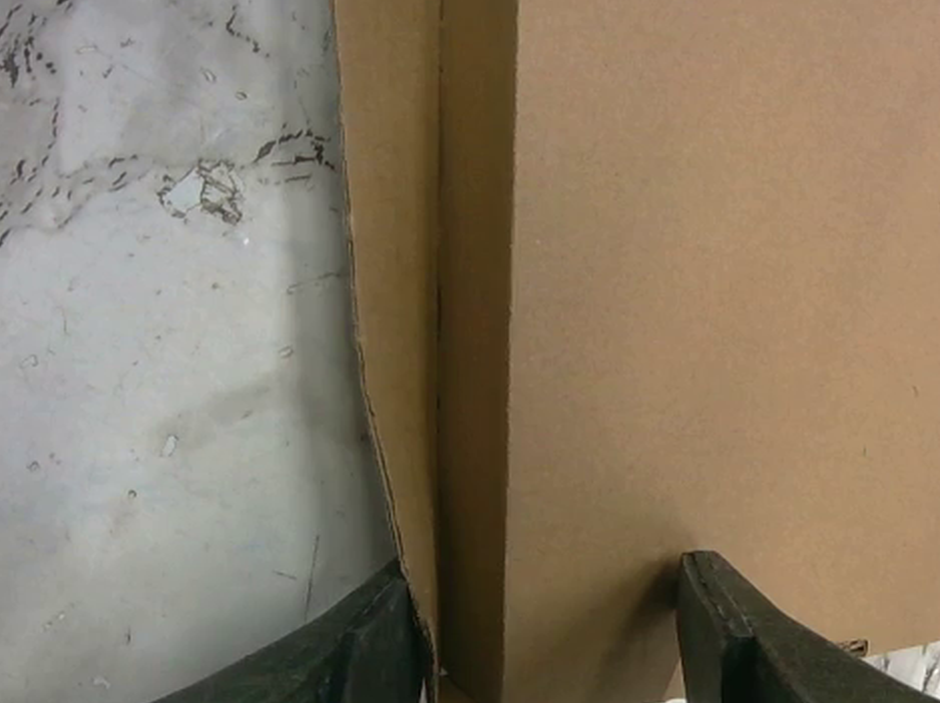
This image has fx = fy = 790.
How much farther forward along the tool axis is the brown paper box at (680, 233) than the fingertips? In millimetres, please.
About 40 mm.
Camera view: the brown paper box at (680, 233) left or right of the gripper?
Right.
